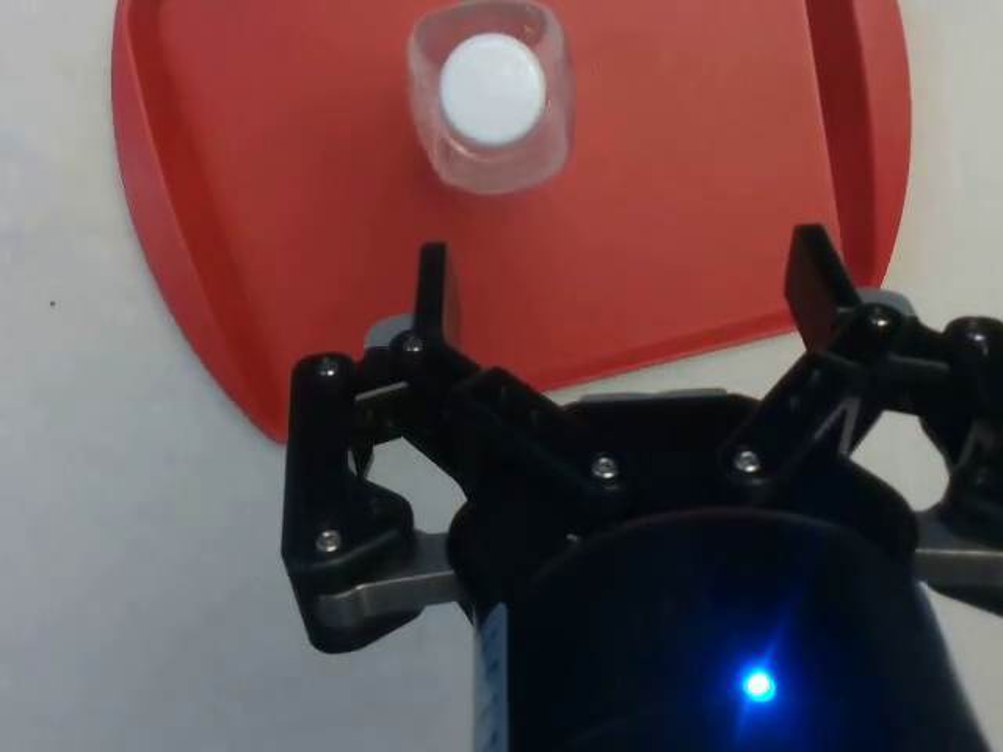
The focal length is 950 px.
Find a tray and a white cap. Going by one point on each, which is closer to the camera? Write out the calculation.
Tray: at (740, 121), depth ≈ 50.4 cm
White cap: at (492, 82), depth ≈ 28.8 cm
Compare the depths: 28.8 < 50.4
Closer to the camera: white cap
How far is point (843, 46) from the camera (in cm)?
48.0
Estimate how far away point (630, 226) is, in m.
0.518
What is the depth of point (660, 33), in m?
0.492
